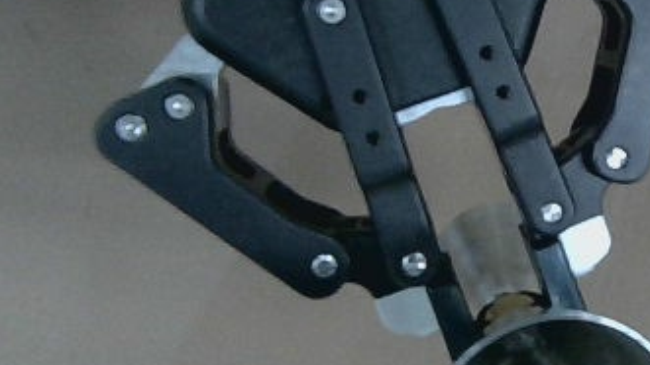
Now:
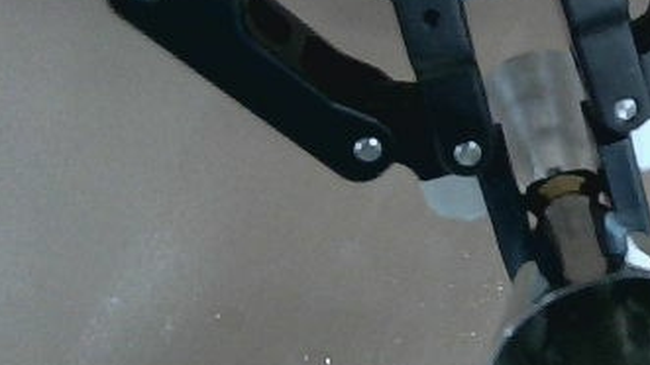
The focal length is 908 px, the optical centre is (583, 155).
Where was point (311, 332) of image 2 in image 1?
out of view
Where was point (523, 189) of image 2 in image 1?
[474, 312]
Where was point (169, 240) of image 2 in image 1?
out of view
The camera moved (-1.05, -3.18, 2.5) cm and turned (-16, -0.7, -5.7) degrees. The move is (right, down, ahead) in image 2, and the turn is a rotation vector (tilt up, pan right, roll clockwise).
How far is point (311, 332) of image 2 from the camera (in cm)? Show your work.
Same point in image 1: out of view, so can't triangulate
Estimated depth ≈ 34.2 cm
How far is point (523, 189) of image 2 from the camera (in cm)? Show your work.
Same point in image 1: (474, 312)
Lens distortion: small
Without the rotation = (474, 312) rotated by (16, 0.7, 5.7) degrees = (484, 46)
Parallax in y = 46 - 189 = -143 px
Pixels from centre = 46 - 155 = -109 px
Depth = (focal length × move down - pixels from centre × move ahead) / parallax = (908 × (-3.18) - (-109) × 2.5) / (-143) = (-2887.44 - (-272.5)) / (-143) = -2614.94 / (-143) = 18.3 cm
